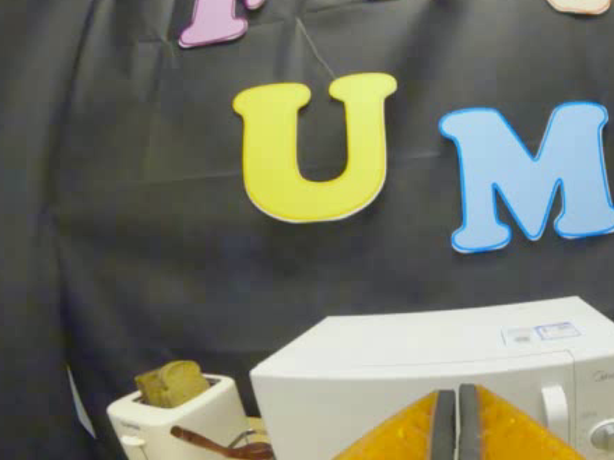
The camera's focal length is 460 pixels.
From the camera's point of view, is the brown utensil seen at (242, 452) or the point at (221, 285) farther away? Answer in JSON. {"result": "point at (221, 285)"}
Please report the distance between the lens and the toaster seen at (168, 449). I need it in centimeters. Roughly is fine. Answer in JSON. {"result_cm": 54}
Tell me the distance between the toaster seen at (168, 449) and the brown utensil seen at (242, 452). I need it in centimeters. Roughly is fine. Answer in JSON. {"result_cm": 11}
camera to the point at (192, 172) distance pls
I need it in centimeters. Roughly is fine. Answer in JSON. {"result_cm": 96}
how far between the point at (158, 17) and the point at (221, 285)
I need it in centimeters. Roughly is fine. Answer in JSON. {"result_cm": 82}
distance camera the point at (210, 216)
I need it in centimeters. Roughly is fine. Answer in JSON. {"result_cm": 94}
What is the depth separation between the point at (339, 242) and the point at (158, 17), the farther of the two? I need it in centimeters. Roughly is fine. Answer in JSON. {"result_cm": 19}
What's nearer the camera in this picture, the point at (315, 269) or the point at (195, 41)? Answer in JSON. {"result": "point at (315, 269)"}
